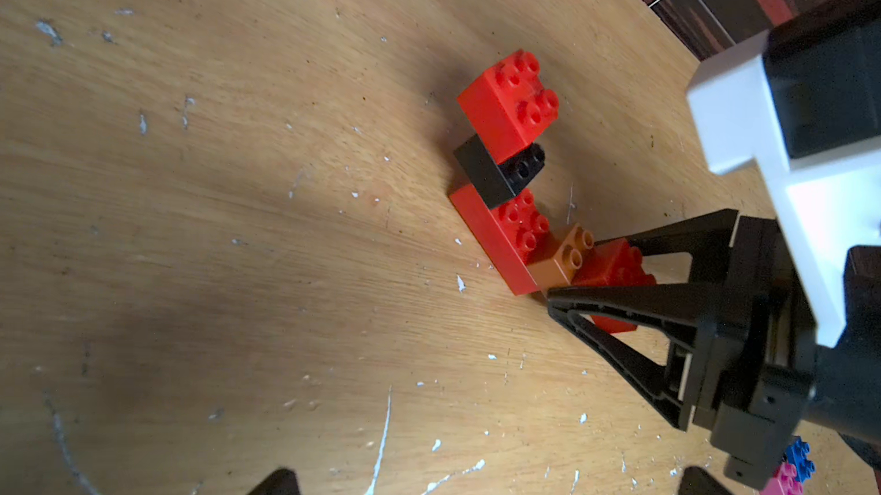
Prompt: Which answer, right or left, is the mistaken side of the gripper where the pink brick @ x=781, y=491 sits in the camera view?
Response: left

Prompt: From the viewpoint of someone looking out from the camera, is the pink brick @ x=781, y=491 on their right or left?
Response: right

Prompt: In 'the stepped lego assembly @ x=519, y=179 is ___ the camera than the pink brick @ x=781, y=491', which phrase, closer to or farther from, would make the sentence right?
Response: closer to

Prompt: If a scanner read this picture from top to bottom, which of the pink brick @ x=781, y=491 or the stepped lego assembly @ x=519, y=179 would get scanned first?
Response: the stepped lego assembly

